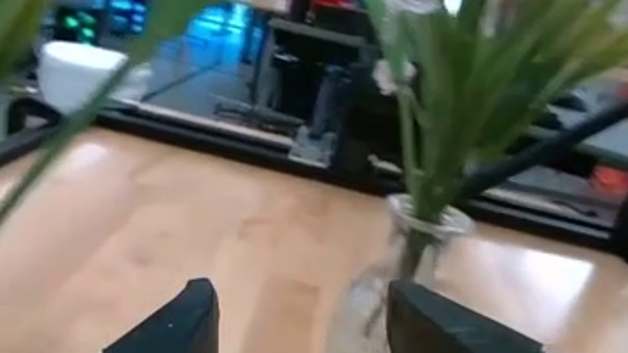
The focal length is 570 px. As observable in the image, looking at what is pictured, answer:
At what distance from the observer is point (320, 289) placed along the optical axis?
0.49 m

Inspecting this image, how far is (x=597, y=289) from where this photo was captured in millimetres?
646

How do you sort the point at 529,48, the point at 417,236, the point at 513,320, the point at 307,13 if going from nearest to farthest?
1. the point at 529,48
2. the point at 417,236
3. the point at 513,320
4. the point at 307,13

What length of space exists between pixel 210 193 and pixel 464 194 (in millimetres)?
342

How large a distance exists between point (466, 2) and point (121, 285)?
311 mm

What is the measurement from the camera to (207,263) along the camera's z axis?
0.48m

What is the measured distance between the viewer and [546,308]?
56.8 cm

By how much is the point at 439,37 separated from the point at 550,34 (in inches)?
1.71

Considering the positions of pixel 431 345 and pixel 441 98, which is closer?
pixel 431 345

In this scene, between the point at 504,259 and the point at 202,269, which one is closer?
the point at 202,269

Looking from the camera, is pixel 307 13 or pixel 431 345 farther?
pixel 307 13

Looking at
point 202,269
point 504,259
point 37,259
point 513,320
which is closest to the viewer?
point 37,259

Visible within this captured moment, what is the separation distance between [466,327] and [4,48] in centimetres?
15.3

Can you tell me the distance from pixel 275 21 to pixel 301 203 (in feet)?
2.60

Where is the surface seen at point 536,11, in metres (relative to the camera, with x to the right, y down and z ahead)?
(0.088, -0.066, 0.244)

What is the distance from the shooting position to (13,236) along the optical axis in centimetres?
44.1

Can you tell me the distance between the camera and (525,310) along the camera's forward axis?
0.55 meters

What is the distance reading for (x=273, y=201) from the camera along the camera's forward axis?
0.66m

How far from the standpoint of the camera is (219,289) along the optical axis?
448 millimetres

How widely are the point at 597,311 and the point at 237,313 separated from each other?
381mm

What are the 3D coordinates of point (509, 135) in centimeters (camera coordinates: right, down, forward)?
(9.0, -1.8, 27.6)

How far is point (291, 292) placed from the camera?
1.554 feet

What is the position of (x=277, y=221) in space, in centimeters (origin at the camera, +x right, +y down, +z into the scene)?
(-4.1, 4.8, 60.8)
